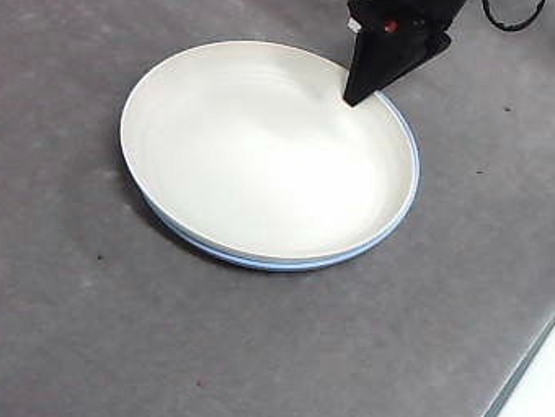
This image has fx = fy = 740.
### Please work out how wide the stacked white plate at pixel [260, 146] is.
20.5cm.

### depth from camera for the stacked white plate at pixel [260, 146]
54.5cm.

